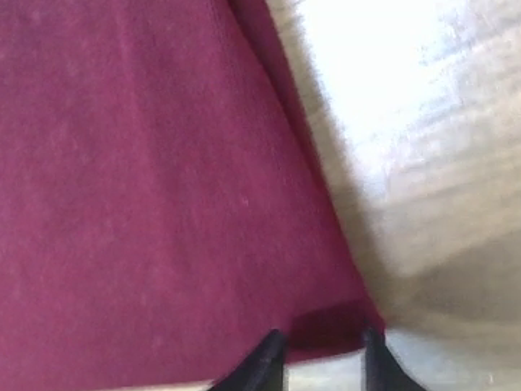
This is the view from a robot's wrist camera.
Query: Where's the maroon cloth at pixel x=107, y=214 relative to the claw, left or right?
[a] left [b] right
Result: [a]
Query: Find the distance between the maroon cloth at pixel x=107, y=214 and the camera.
[a] 11 inches [b] 7 inches [c] 32 inches [d] 19 inches
Result: [b]
